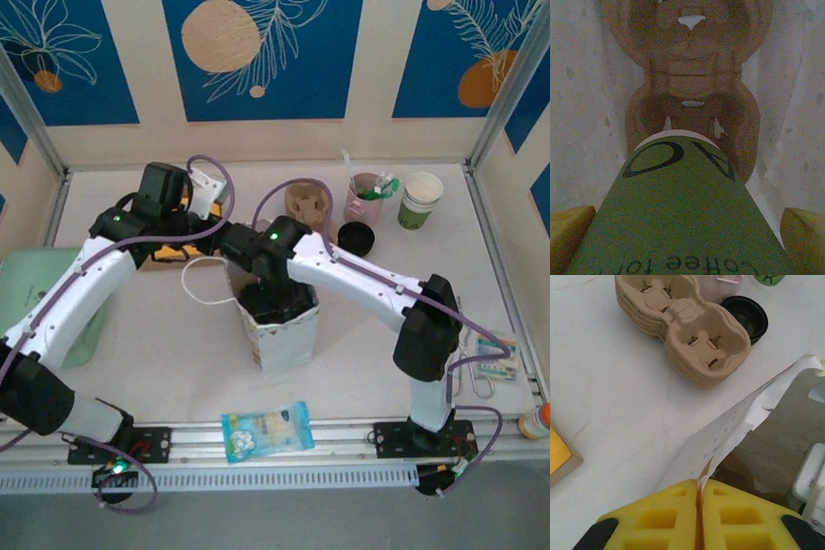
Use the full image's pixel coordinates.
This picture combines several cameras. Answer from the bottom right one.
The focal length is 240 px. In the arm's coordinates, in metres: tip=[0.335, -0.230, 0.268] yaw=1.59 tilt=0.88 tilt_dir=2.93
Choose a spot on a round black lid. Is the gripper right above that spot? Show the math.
Round black lid: pixel (747, 315)
Spot straight below the gripper: (651, 500)
Gap right in the image: about 0.151 m
Gap up in the image: about 0.306 m
Image right, in the arm's axes = (cos(yaw), sin(yaw)) = (cos(1.59), sin(1.59)) = (-0.019, 1.000)
Image up, in the arm's axes = (-sin(yaw), cos(yaw)) = (-1.000, -0.019)
Move = gap right * image right + gap up * image up = 0.151 * (-0.019, 1.000) + 0.306 * (-1.000, -0.019) = (-0.309, 0.145) m
New position = tip + move = (0.335, -0.230) + (-0.309, 0.145) = (0.026, -0.085) m
Distance to move = sqrt((-0.309)^2 + 0.145^2) = 0.341 m
Lined up (within 0.02 m)? 0.341 >= 0.02, so no
